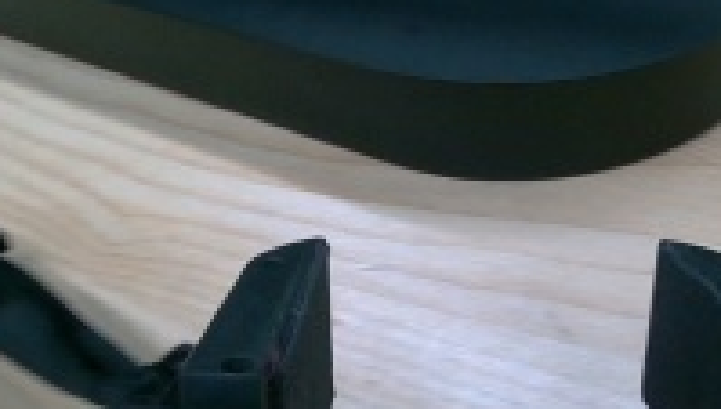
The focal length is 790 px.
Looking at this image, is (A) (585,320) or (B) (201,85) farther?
(B) (201,85)

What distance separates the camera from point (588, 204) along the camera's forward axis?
0.566ft

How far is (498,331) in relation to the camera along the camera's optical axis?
0.512ft

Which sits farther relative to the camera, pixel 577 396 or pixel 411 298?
pixel 411 298

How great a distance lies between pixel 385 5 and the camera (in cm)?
22.6

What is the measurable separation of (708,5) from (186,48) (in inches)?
5.27

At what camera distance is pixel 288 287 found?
0.090m

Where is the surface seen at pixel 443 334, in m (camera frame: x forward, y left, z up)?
(0.158, -0.017, -0.027)

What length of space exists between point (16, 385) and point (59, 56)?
0.109 metres

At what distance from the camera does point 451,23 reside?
217mm

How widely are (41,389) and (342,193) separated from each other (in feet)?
0.253

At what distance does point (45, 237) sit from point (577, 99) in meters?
0.128

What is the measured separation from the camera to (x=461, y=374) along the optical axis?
15.1cm

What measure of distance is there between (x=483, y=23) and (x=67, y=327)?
0.129 metres

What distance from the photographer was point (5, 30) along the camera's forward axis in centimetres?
24.7

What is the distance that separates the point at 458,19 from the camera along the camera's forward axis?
217mm

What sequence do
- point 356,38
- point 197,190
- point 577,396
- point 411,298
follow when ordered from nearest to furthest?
1. point 577,396
2. point 411,298
3. point 197,190
4. point 356,38

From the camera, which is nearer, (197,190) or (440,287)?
(440,287)

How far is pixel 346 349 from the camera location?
6.29 inches

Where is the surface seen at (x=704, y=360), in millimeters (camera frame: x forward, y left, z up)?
(86, -39, -18)

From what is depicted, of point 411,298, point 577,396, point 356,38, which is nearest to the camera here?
point 577,396

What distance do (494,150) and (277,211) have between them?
0.053 metres

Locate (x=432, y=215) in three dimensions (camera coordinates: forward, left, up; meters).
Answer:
(0.178, -0.017, -0.003)
